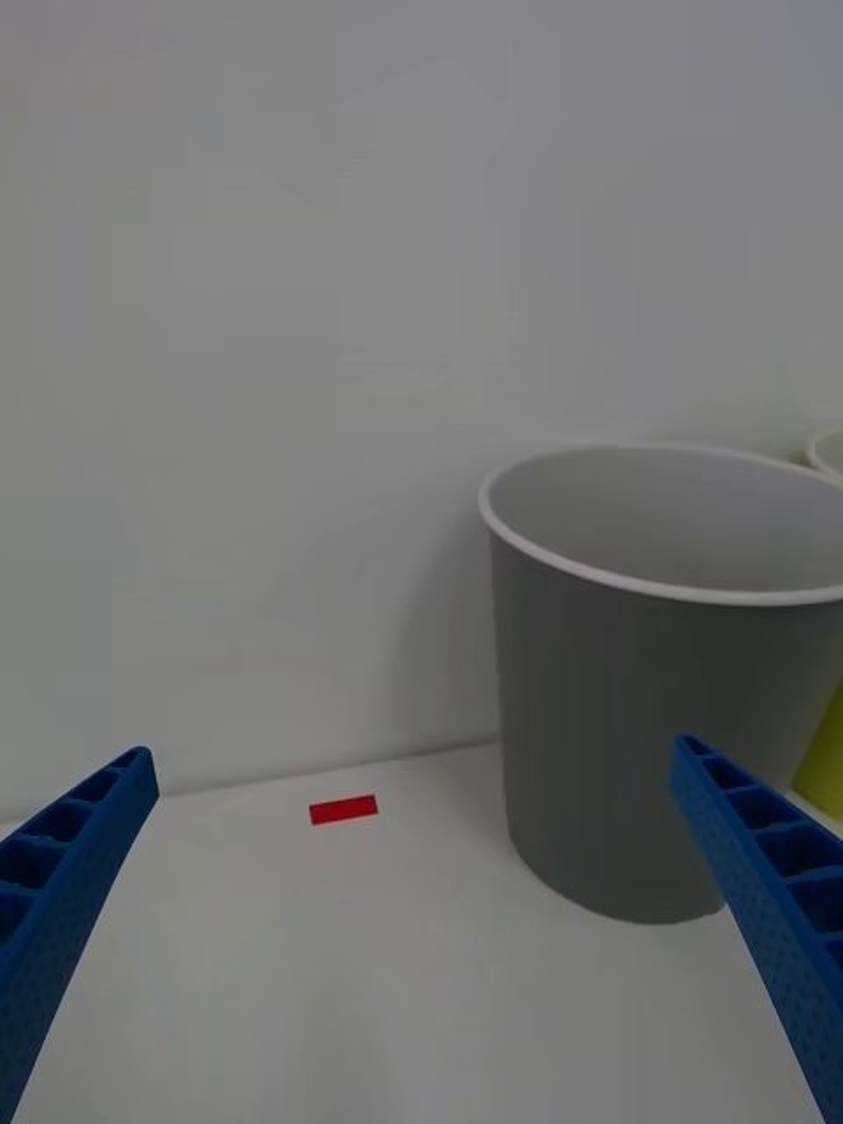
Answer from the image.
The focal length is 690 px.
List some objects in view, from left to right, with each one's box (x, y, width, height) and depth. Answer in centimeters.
red tape strip: [309, 794, 69, 31]; 46.2 cm
gray plastic cup: [479, 444, 364, 478]; 27.9 cm

